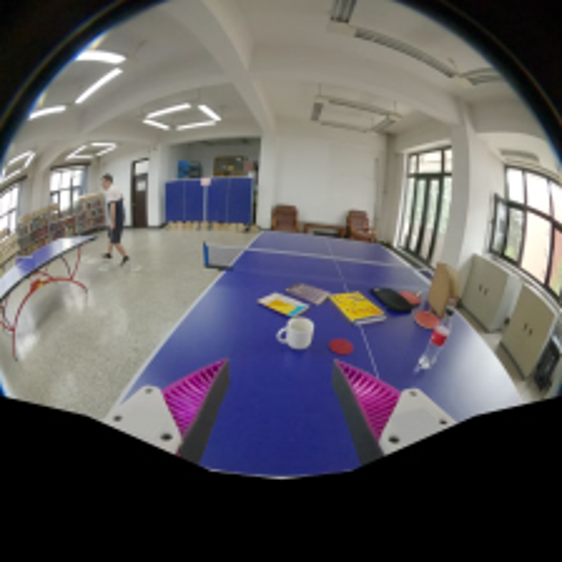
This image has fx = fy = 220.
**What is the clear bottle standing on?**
The clear bottle is standing on the blue table tennis table.

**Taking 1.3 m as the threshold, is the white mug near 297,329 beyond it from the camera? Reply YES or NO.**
NO

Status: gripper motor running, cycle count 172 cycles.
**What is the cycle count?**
The cycle count is 172 cycles.

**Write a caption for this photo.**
A gripper reaches over a table tennis table scattered with everyday objects.

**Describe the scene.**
A gripper with pink ridged fingers is held over a blue table tennis table in a bright room with large windows. Several items are spread on the table, including a mug, books or magazines, a bottle and a red disc. Someone is walking on the left near a second table, and there are chairs and blue panels at the back.

